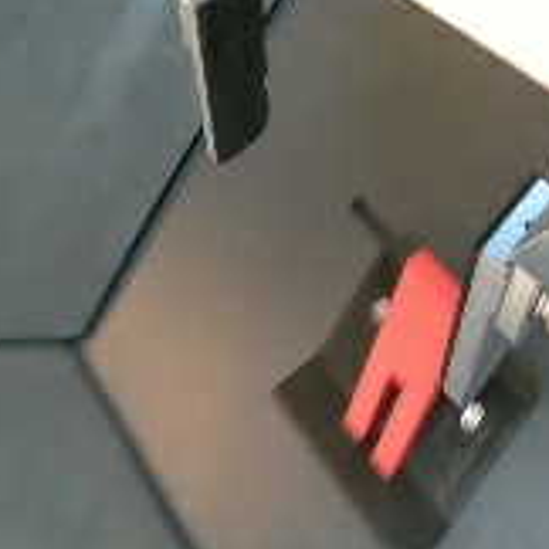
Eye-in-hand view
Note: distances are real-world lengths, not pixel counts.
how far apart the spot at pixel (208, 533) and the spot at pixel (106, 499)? 7.9 cm
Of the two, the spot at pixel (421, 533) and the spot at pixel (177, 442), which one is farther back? The spot at pixel (177, 442)
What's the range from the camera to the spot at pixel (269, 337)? 38.4 cm
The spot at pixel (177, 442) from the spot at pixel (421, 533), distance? 19.6 cm
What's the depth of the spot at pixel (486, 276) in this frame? 9.7 cm
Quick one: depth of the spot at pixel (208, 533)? 38.3 cm
